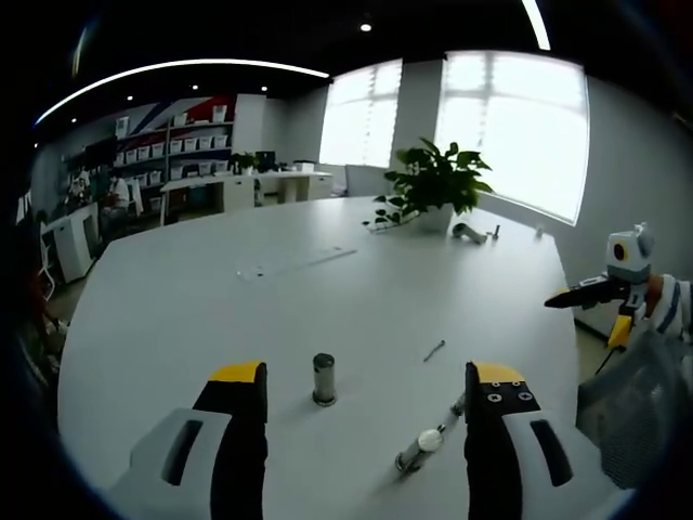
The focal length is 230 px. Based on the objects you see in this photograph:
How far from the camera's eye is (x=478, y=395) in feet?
0.25

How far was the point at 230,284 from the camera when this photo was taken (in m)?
0.38

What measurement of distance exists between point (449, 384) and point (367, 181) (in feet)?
5.34

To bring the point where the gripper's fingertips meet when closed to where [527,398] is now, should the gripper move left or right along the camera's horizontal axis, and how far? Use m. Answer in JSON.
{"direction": "right", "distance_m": 0.063}

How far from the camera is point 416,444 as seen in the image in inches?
4.82

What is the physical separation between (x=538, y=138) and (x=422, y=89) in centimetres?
152.1

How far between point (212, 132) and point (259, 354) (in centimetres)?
534.3

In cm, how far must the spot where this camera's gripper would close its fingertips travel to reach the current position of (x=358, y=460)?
12.1

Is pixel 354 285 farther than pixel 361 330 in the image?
Yes

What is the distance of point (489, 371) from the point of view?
0.298ft

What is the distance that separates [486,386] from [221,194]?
121.41 inches

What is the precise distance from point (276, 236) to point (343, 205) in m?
0.54

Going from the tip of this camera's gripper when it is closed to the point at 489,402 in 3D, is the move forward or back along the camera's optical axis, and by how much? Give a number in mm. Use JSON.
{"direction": "back", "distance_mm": 48}

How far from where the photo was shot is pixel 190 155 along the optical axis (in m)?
3.31

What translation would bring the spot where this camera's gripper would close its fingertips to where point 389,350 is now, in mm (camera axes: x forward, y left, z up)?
(173, -32, -54)

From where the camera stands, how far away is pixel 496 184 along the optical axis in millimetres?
2022

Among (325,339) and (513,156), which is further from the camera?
(513,156)

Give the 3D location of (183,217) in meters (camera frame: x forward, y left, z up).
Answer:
(3.122, 3.189, 0.859)

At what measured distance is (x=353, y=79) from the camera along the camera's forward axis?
3007 mm

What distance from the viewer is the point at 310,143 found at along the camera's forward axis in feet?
13.72

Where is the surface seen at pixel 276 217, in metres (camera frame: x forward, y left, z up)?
(0.802, 0.318, 0.179)

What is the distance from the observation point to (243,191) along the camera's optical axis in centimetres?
238.4

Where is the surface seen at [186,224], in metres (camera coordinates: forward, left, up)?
(0.656, 0.646, 0.149)

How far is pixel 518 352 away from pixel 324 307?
32.6 centimetres

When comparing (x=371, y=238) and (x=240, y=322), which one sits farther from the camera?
(x=371, y=238)

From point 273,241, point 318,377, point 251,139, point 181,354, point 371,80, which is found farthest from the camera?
point 251,139

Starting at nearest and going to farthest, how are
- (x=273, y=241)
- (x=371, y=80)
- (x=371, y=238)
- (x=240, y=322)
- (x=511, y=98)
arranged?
(x=240, y=322), (x=273, y=241), (x=371, y=238), (x=511, y=98), (x=371, y=80)
